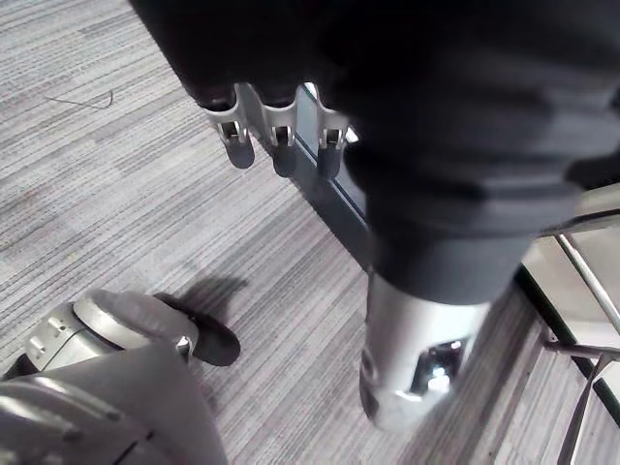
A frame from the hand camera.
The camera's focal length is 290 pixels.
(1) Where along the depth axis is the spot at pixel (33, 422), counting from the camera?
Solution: 10.6 centimetres.
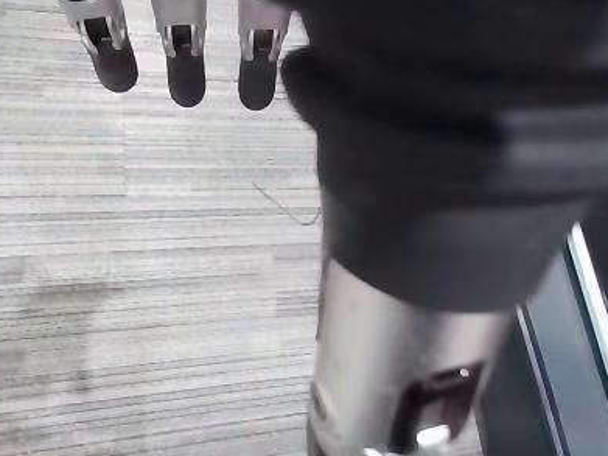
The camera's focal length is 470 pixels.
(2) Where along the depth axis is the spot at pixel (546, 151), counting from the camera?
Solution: 6.7 centimetres.
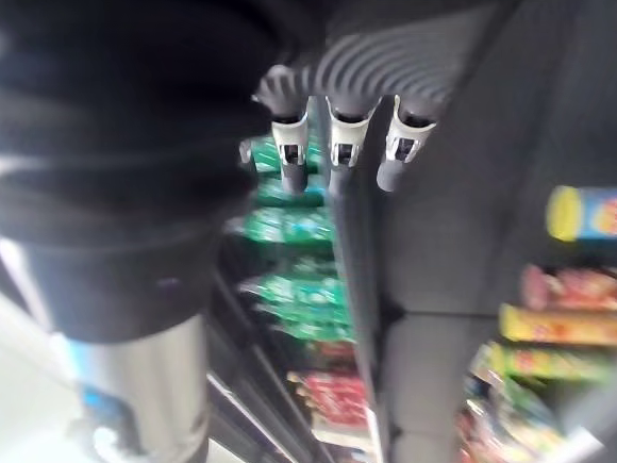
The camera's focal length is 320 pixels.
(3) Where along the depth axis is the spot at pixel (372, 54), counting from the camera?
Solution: 7.5 centimetres.
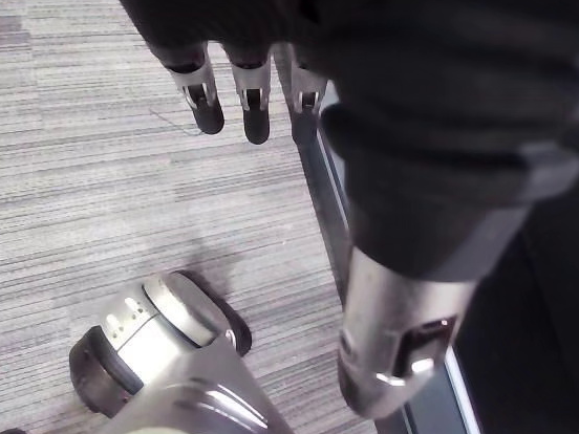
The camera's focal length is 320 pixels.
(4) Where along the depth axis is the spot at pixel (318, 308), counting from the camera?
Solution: 59.2 centimetres.
